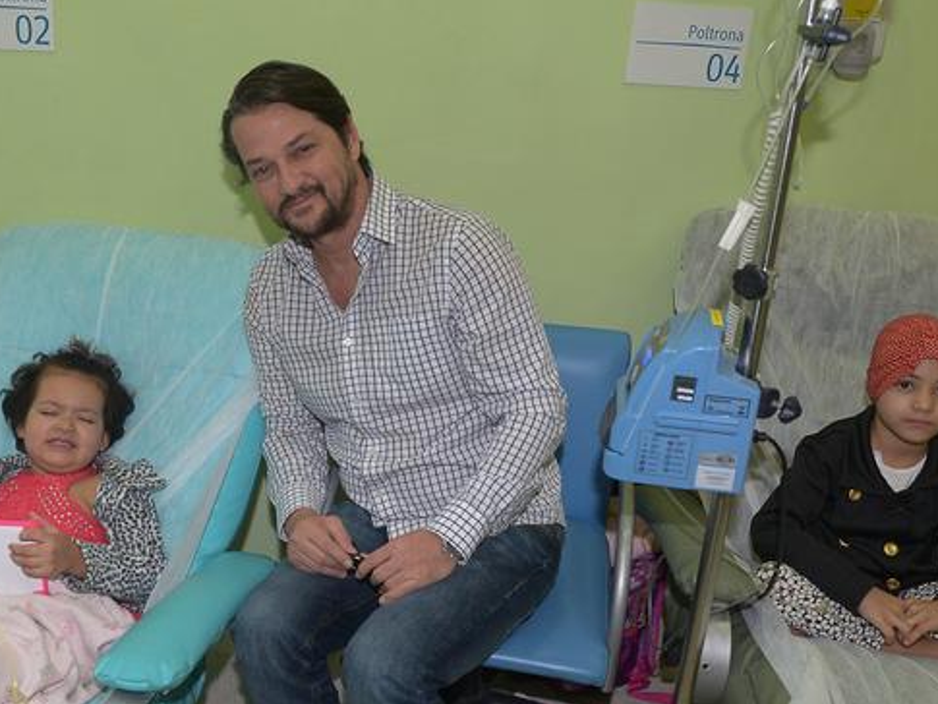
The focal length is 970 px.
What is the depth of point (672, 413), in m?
1.214
